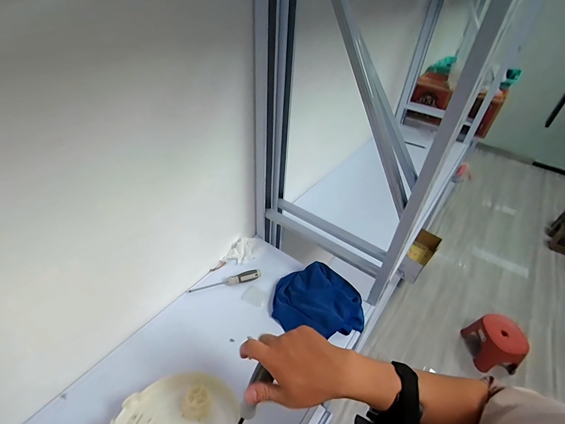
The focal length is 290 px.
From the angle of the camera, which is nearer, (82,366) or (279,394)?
(279,394)

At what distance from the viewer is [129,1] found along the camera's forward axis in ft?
1.813

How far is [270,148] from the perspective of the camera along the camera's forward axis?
751 mm

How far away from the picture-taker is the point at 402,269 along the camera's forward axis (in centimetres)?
188.0

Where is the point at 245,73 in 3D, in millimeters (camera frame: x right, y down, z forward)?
(-79, -300, 632)

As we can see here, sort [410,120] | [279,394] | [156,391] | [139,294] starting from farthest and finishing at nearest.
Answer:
1. [410,120]
2. [139,294]
3. [156,391]
4. [279,394]

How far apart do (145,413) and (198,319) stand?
21.1 centimetres

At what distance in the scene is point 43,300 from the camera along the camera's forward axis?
599 mm

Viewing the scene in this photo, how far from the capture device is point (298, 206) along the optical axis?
0.893m

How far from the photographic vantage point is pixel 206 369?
606 mm

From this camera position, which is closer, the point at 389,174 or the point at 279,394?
the point at 279,394

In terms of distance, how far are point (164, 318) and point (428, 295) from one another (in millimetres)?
1810

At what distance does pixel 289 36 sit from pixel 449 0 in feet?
6.159

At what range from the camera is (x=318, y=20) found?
20.77 inches

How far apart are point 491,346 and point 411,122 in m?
1.376

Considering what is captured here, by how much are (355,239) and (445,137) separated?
38.1 centimetres

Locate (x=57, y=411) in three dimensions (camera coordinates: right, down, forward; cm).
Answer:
(-42.0, 37.3, 54.4)

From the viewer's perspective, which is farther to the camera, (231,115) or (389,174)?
(231,115)

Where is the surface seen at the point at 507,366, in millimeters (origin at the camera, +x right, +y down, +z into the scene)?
(1215, 834, 1577)

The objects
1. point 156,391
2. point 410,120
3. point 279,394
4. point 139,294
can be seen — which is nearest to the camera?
point 279,394

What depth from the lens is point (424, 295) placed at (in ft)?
6.398

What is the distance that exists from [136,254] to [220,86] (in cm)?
46.4

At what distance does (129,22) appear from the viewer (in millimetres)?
571
